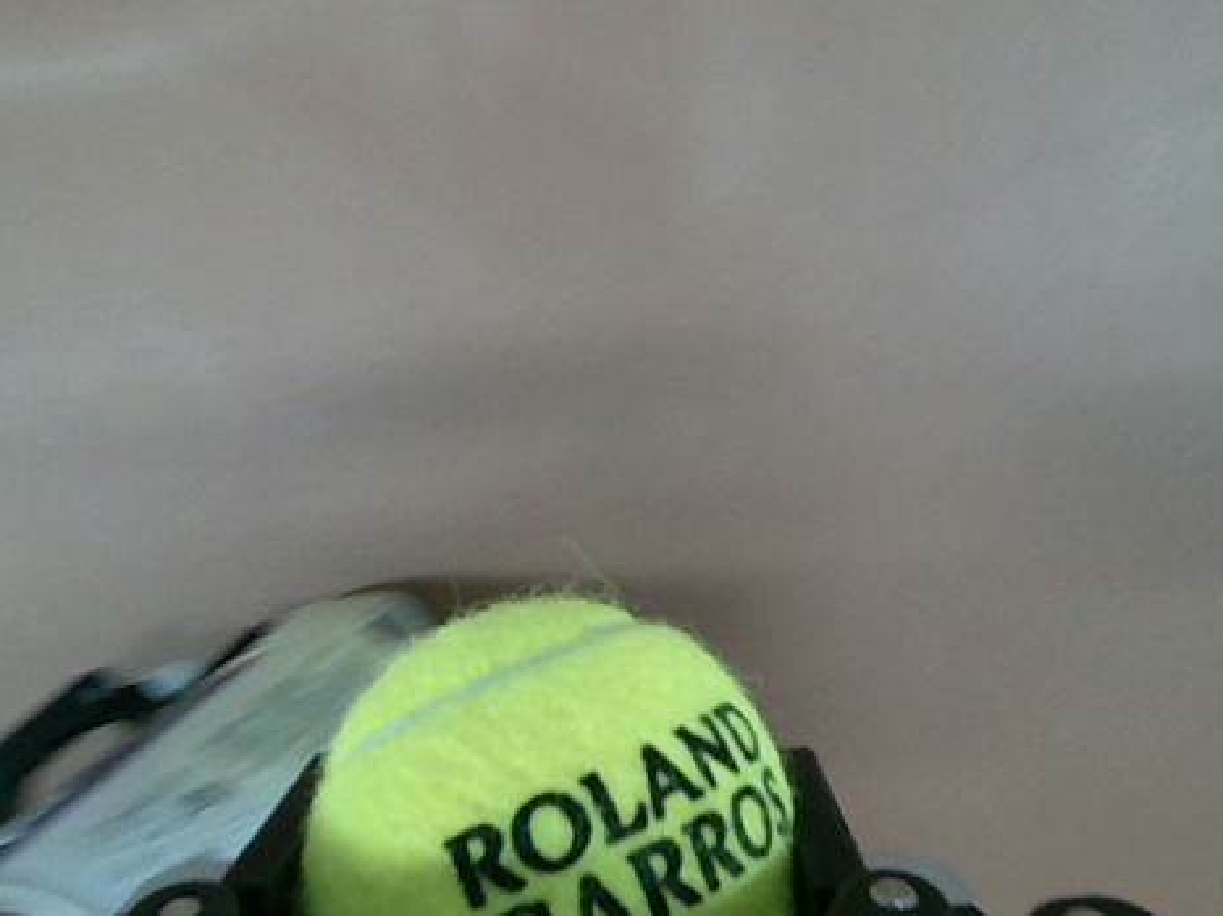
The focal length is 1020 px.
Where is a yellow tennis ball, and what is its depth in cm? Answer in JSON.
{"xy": [552, 820], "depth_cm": 10.9}
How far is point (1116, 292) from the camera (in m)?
0.342
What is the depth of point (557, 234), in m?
0.366
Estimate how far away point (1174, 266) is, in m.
0.339
